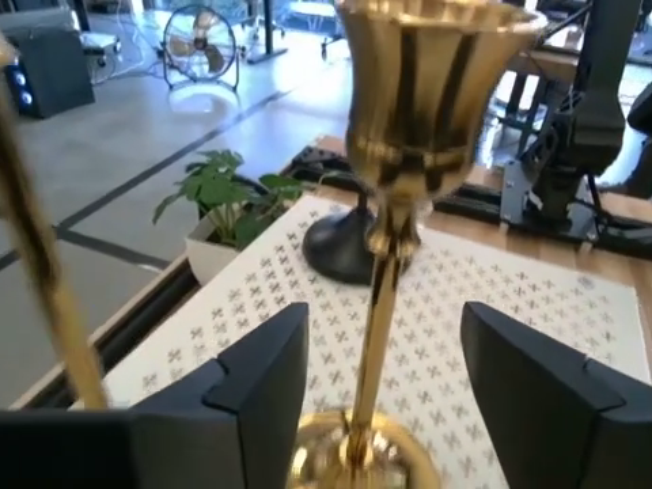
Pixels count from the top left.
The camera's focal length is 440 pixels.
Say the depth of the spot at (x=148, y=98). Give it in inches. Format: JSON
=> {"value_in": 144.1}
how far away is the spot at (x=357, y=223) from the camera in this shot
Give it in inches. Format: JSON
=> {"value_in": 10.3}
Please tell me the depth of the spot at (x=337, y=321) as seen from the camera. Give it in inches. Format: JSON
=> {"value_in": 9.2}
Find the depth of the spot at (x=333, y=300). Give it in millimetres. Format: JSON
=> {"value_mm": 246}
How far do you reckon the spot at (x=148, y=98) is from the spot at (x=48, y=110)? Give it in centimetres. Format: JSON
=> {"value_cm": 72.2}
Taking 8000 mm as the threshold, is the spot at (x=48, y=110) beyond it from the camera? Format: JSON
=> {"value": false}
